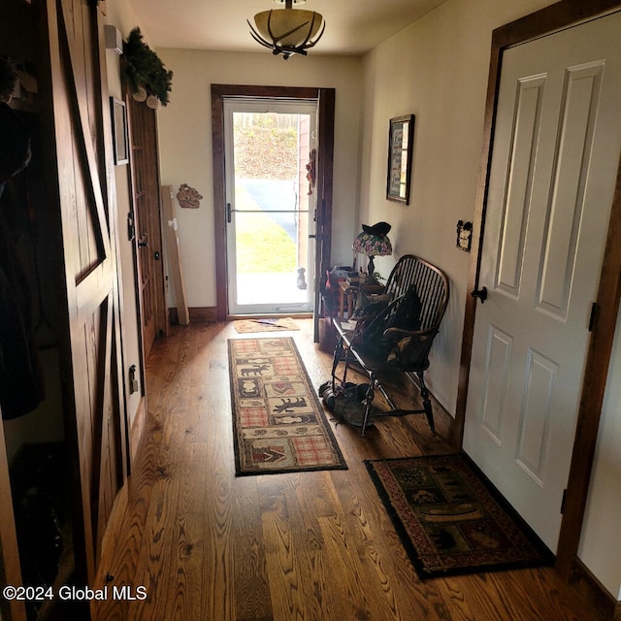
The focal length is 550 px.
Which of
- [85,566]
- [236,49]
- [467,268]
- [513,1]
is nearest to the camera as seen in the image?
[85,566]

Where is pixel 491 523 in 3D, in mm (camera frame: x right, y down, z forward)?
(774, 911, 2352)

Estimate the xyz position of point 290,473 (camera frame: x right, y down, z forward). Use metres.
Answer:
(-0.10, 0.81, 2.72)

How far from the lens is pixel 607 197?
177 cm

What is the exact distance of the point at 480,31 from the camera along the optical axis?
2650mm

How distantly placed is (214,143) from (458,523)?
12.2 ft

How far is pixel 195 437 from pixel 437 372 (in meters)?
1.47

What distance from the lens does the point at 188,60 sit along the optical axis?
461 cm

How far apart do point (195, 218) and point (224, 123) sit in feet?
2.86

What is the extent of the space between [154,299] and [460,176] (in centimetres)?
274

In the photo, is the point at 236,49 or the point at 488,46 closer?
the point at 488,46

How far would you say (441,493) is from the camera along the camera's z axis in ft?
8.39

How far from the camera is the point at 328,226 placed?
5020 mm

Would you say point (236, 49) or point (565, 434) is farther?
point (236, 49)

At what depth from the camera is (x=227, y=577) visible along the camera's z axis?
204 cm

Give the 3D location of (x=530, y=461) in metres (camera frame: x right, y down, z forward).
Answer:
(0.90, 0.62, 2.26)

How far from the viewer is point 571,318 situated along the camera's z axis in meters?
1.96

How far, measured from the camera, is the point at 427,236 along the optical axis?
339 cm

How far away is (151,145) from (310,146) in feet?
4.54

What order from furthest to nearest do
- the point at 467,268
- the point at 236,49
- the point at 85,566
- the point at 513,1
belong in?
the point at 236,49
the point at 467,268
the point at 513,1
the point at 85,566

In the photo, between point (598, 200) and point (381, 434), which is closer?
point (598, 200)

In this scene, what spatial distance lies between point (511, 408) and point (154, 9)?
305 centimetres

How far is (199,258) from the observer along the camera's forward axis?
5051 mm
